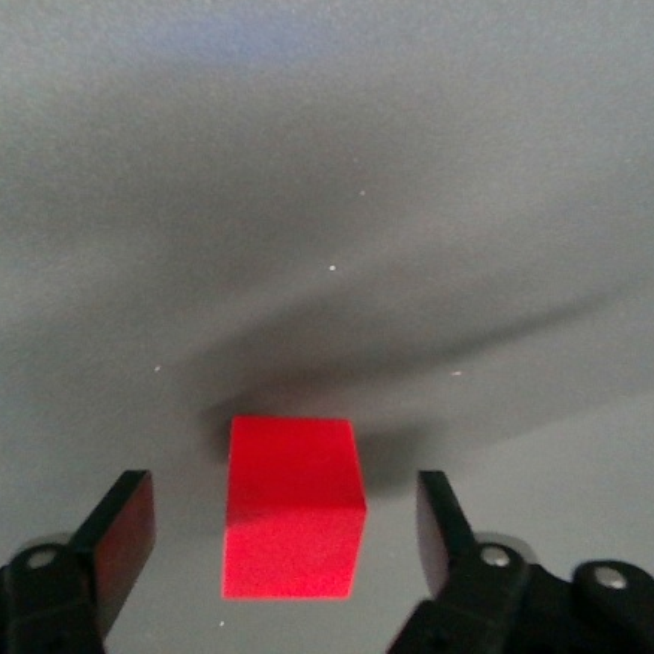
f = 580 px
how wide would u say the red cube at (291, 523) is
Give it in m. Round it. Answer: 0.03 metres
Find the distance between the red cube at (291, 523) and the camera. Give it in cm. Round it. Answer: 14 centimetres
